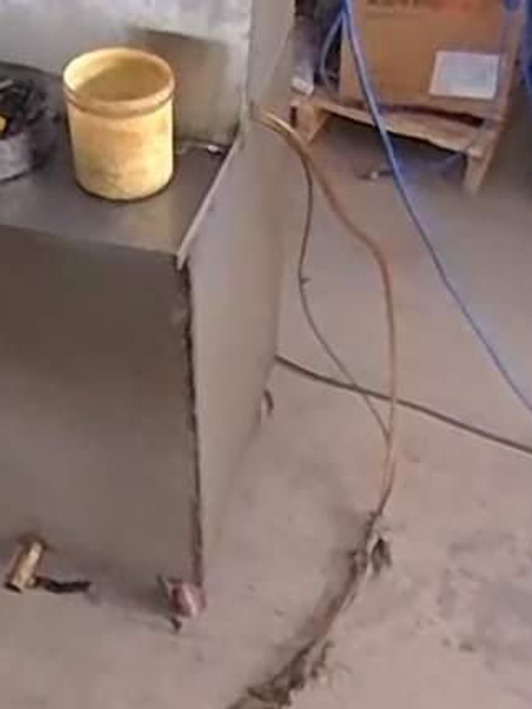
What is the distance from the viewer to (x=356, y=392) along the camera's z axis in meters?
1.775

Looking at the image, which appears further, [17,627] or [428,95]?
[428,95]

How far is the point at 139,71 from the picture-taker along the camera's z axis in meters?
1.005

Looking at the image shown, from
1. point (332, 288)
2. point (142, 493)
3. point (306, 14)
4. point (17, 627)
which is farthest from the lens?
point (306, 14)

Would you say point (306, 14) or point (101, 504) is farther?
point (306, 14)

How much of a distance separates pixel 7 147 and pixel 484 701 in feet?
3.173

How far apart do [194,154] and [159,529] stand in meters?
0.517

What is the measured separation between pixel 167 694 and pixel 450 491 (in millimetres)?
560

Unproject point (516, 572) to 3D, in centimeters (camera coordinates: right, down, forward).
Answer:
(38.5, 33.5, 156.4)

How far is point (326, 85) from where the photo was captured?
2.309 meters

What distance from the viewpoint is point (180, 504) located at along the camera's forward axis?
1309 millimetres

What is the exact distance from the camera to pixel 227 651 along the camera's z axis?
1441 millimetres

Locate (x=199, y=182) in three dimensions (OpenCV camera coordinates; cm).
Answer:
(-7.1, -18.2, 108.0)

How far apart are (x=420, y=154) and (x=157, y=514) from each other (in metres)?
1.211

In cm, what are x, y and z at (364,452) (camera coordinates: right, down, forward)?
(16.5, 16.4, 171.1)

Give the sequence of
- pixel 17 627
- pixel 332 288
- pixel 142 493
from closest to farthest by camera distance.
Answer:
pixel 142 493, pixel 17 627, pixel 332 288

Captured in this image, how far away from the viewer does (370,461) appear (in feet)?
5.568

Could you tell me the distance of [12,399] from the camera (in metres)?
1.245

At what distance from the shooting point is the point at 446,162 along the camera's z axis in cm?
223.0

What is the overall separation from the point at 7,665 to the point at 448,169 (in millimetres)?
1389

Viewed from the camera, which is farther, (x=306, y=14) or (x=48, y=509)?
(x=306, y=14)

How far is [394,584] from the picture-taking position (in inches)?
60.22

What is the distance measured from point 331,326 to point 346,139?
2.173 feet
